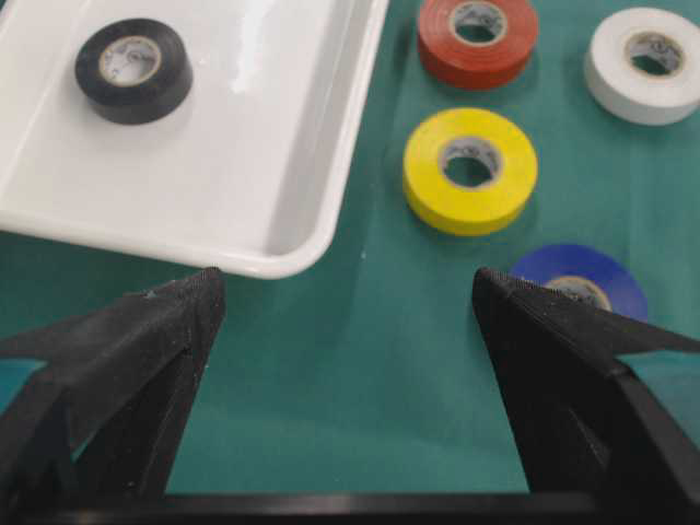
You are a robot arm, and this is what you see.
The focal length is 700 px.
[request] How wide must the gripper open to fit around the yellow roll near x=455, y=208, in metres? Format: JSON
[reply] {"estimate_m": 0.073}
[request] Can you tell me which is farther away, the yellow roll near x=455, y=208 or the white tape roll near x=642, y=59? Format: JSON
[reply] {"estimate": "white tape roll"}
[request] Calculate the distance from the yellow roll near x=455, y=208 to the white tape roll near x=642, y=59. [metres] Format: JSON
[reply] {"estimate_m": 0.173}
